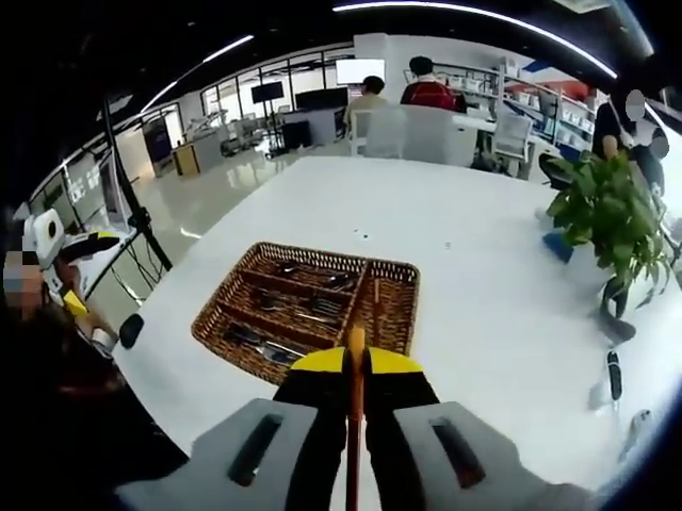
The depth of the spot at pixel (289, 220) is 0.619 m.
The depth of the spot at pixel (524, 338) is 0.300 m.
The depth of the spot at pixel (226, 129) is 4.227 m.
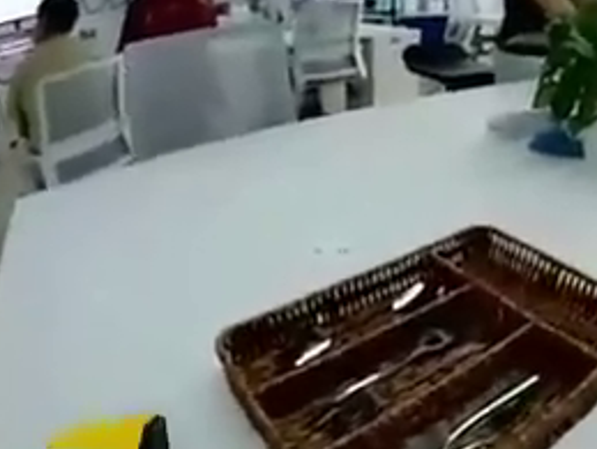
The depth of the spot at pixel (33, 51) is 1.854 m.
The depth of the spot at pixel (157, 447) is 0.103 m.
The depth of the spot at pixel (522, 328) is 0.411 m.
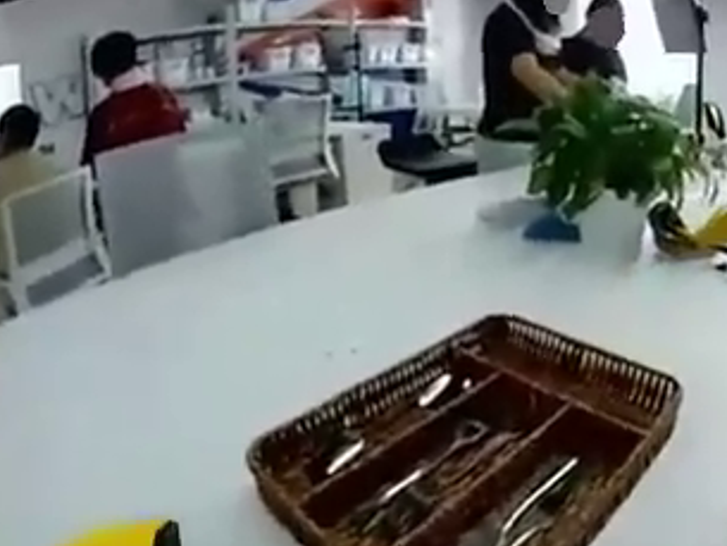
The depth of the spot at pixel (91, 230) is 1.886 m.
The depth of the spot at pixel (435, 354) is 0.536 m.
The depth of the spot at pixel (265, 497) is 0.391 m.
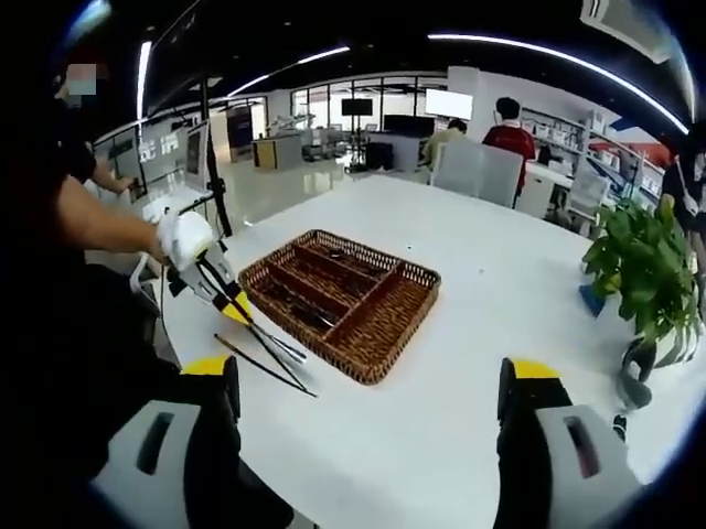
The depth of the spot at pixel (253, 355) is 0.337 m.
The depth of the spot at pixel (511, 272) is 0.571 m.
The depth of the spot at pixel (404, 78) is 4.460 m.
